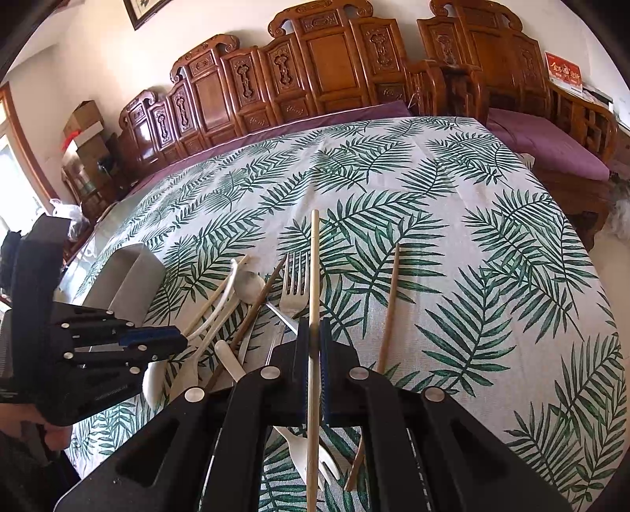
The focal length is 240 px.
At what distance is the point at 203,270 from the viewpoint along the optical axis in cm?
28.1

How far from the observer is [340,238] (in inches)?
9.83

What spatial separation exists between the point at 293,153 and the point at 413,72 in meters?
0.66

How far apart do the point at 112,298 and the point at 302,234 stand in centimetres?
33.4

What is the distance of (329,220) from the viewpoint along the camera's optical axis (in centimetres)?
27.4

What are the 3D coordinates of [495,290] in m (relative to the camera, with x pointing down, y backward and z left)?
(0.020, -0.161, -0.153)

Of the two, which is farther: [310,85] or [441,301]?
[310,85]

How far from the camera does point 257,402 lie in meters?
0.06

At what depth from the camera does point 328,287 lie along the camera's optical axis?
213 mm

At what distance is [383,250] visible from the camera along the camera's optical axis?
224 mm

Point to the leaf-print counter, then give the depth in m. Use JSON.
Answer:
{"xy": [453, 244], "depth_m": 0.204}

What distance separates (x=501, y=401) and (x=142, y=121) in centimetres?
210.4

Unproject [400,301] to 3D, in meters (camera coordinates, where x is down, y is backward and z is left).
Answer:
(0.028, -0.184, -0.070)

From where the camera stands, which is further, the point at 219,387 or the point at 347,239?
the point at 347,239

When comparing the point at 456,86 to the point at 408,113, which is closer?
the point at 456,86

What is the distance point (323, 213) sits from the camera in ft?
0.94

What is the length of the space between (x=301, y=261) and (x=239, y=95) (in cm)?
126.9

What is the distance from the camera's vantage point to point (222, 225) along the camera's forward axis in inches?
13.27
